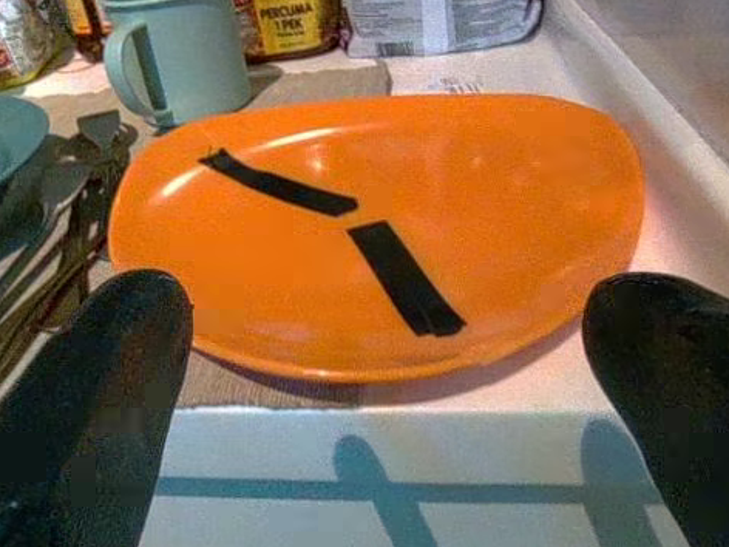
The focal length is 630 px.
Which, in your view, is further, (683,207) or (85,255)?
(85,255)

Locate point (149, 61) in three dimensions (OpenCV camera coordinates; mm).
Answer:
(-130, -128, 366)

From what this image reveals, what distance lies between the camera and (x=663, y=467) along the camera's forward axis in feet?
0.27

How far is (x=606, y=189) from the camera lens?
245 millimetres

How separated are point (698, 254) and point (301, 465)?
0.15 m

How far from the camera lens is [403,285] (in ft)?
0.74

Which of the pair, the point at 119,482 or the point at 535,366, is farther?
the point at 535,366

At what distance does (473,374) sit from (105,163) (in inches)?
9.86

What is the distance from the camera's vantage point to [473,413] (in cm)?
18.6

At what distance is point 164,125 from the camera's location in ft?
1.29

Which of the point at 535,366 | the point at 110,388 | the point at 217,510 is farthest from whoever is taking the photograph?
the point at 217,510

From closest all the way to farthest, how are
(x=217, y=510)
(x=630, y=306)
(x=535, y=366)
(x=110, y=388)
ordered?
(x=110, y=388)
(x=630, y=306)
(x=535, y=366)
(x=217, y=510)

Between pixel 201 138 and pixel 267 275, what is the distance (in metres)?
0.12

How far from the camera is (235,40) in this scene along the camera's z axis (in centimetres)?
39.1

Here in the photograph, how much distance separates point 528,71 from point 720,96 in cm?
20.4

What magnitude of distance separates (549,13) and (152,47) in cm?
27.0

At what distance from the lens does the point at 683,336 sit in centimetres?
7.9

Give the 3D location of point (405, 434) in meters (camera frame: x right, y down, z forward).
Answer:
(0.012, 0.049, 0.193)

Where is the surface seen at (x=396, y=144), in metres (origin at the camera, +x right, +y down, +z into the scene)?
(0.016, -0.066, 0.316)

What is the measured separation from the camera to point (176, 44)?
0.36m

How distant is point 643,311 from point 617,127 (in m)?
0.21

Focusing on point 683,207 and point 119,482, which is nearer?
point 119,482

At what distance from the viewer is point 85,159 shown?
0.34 m
